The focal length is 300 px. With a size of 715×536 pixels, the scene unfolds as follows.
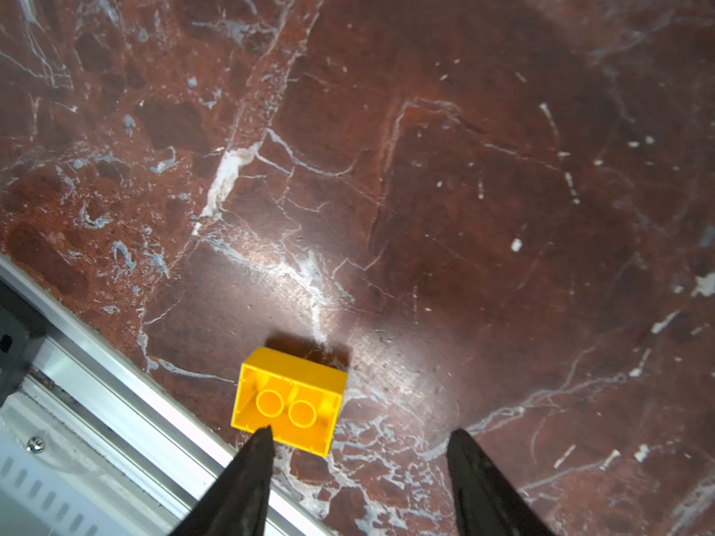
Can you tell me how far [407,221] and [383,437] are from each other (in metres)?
0.108

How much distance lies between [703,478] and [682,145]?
0.150 m

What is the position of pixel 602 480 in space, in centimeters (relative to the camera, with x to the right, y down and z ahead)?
(12.6, 10.1, 15.3)

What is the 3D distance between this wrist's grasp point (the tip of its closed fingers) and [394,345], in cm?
6.2

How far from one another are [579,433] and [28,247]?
0.305 metres

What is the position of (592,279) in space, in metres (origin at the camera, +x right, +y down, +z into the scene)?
(0.107, 0.005, 0.137)

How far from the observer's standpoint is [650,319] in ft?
0.449

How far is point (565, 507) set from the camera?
0.158 metres

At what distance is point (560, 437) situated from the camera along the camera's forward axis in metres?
0.152

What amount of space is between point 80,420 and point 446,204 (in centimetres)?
24.0

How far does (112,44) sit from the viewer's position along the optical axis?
14.2cm

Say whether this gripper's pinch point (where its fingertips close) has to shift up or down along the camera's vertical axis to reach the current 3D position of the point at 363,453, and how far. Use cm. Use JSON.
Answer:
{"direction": "down", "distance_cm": 4.4}

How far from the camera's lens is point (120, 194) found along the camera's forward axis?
0.155 m

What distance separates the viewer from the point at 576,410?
0.148m

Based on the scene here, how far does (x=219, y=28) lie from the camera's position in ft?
0.445

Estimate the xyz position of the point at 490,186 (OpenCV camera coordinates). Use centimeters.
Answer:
(6.0, -3.4, 13.5)

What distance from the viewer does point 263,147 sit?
14.3 centimetres

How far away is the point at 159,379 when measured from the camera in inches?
6.76

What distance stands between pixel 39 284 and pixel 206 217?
0.109m

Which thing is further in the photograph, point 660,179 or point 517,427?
point 517,427

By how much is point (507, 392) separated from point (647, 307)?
7.2cm

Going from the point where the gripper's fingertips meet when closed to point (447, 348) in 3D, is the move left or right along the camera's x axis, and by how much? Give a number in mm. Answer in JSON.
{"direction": "right", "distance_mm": 44}

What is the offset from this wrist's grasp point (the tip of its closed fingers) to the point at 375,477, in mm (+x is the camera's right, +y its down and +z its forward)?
(9, 58, 72)

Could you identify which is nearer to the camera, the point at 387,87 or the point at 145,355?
the point at 387,87

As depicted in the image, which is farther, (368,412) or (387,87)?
(368,412)
